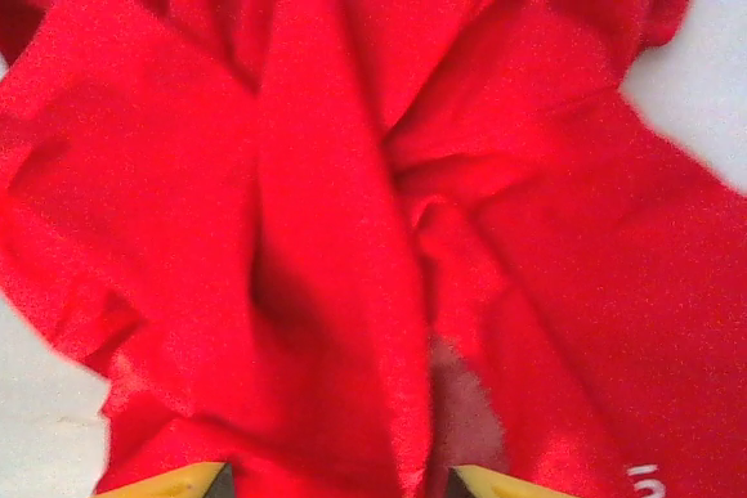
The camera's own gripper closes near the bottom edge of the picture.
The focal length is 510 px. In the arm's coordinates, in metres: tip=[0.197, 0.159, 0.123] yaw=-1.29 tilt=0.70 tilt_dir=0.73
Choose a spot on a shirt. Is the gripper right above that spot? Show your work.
Shirt: at (309, 232)
Going straight down, the gripper lands at: (420, 445)
Offset right in the image ≈ -0.034 m
Offset up in the image ≈ 0.072 m
Image right, in the arm's axes = (cos(yaw), sin(yaw)) = (cos(-1.29), sin(-1.29)) = (0.277, -0.961)
Image up, in the arm's axes = (-sin(yaw), cos(yaw)) = (0.961, 0.277)
Move = offset right × image right + offset up × image up = -0.034 × (0.277, -0.961) + 0.072 × (0.961, 0.277) = (0.060, 0.053) m
Target = tip + move = (0.197, 0.159) + (0.060, 0.053) = (0.257, 0.212) m
Length of the move = √(0.060² + 0.053²) = 0.080 m
Lined up (within 0.02 m)? 0.080 ≥ 0.02, so no
